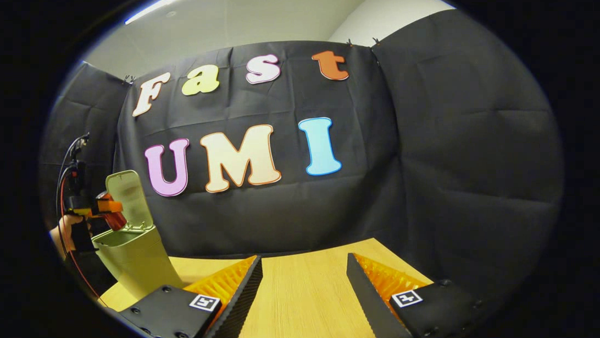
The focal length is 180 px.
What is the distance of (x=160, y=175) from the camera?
2.359 ft

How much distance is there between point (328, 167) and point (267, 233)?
455 millimetres

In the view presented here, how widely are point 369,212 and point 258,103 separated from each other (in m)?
0.859

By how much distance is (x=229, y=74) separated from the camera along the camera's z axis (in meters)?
0.865

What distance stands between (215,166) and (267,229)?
412 mm

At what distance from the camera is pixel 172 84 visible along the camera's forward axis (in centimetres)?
80.8

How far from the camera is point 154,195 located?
2.325 ft

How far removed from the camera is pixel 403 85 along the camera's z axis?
2.571 feet

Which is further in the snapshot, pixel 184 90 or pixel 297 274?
pixel 184 90

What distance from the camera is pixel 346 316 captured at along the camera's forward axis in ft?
0.898

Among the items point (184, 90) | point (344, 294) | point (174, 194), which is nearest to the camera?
point (344, 294)

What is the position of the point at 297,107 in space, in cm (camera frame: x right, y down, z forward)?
(-1.1, -35.5, 87.5)

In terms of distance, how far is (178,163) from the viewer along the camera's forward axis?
74.1 centimetres

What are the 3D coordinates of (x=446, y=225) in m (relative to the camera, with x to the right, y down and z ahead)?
(0.674, 0.259, 0.583)

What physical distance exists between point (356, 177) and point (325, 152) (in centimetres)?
20.5

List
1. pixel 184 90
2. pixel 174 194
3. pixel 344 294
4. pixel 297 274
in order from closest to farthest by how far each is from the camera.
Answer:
pixel 344 294, pixel 297 274, pixel 174 194, pixel 184 90

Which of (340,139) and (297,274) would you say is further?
(340,139)

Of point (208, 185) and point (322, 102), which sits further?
point (322, 102)

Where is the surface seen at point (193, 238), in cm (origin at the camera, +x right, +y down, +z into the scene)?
(-54.3, 38.1, 73.8)

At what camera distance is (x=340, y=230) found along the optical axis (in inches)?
33.69

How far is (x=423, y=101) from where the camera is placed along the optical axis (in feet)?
2.207

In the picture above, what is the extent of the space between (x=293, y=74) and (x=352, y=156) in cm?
62.0

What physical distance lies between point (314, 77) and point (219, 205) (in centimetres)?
91.6
